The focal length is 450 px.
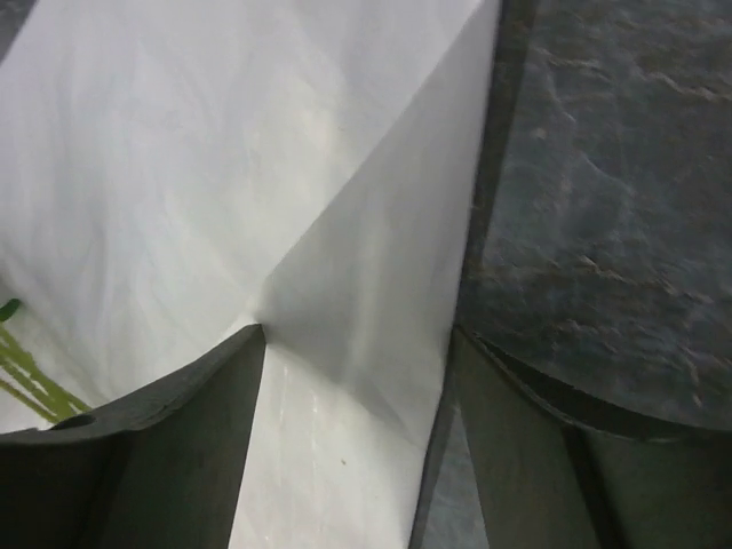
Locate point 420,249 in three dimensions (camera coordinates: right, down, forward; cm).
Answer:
(1.9, -0.9, 15.2)

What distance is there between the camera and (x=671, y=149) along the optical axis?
0.115 m

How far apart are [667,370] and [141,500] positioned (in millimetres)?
132

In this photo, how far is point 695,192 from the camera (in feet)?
0.374

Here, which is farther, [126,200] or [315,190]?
[126,200]

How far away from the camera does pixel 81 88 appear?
237 millimetres

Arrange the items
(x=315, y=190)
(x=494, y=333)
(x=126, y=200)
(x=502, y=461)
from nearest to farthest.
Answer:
(x=502, y=461), (x=494, y=333), (x=315, y=190), (x=126, y=200)

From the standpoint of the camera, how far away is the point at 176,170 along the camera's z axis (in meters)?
0.210

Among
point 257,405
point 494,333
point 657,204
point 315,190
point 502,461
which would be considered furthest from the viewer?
point 257,405

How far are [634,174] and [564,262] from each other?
30mm

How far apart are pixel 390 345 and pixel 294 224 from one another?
6.1 cm

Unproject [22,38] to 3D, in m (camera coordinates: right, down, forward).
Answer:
(-0.198, -0.138, 0.257)

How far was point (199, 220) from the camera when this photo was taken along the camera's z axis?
8.17 inches

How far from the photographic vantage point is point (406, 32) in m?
0.144

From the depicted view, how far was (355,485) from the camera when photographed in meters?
0.187

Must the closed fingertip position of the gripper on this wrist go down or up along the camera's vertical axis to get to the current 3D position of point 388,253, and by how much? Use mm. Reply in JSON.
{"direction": "up", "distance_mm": 29}

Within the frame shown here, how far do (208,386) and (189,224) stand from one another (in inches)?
5.18

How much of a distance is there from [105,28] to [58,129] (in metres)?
0.071

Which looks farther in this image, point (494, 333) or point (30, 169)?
point (30, 169)

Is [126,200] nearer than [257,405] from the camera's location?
No

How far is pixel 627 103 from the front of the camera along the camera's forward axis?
11.8 centimetres

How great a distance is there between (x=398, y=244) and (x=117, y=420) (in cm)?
10.2

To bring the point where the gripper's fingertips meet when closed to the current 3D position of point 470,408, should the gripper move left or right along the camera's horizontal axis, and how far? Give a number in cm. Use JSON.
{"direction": "right", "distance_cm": 3.1}

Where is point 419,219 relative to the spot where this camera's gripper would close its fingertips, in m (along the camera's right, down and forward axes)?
(0.021, -0.040, 0.002)

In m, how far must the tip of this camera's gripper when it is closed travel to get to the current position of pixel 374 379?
0.028

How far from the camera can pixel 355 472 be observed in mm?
186

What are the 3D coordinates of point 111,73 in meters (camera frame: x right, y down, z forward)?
(-0.127, -0.102, 0.223)
